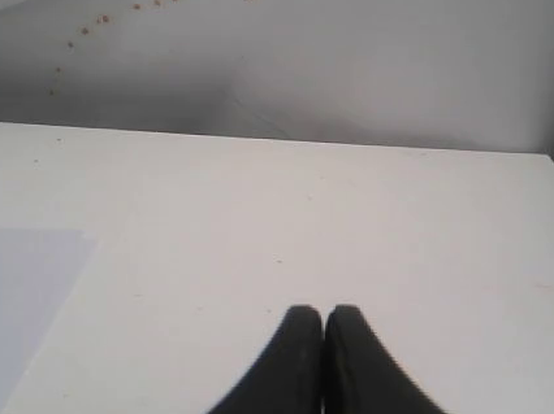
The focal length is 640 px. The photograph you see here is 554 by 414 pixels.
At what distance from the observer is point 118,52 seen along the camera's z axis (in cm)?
74.9

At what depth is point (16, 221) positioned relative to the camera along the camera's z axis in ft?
1.804

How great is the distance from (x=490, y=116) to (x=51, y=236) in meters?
0.502

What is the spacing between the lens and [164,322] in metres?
0.450

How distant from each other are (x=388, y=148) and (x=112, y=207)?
0.310 metres

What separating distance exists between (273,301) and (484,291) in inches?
6.56

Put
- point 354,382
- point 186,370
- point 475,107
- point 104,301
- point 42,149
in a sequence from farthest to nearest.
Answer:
1. point 475,107
2. point 42,149
3. point 104,301
4. point 186,370
5. point 354,382

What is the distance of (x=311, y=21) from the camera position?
71.1 centimetres

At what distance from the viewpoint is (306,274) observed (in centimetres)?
50.4

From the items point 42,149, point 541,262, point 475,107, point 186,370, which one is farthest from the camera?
point 475,107

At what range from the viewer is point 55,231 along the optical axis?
0.539 meters

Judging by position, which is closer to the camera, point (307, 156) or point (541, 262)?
point (541, 262)

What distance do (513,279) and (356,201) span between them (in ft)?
0.535

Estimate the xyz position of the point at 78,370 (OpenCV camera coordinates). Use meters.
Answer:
(-0.123, 0.102, 0.409)

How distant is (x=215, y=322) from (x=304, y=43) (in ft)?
1.274

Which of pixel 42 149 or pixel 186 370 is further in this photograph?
pixel 42 149

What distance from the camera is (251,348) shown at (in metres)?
0.430

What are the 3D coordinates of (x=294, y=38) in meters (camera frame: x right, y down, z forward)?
(0.020, -0.190, 0.722)

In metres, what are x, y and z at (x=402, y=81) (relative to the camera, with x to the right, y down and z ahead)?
(0.145, -0.146, 0.735)

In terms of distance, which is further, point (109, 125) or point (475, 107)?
point (109, 125)

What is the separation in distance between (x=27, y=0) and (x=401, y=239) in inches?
19.23

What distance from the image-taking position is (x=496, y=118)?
74.8 centimetres

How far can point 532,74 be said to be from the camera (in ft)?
2.358
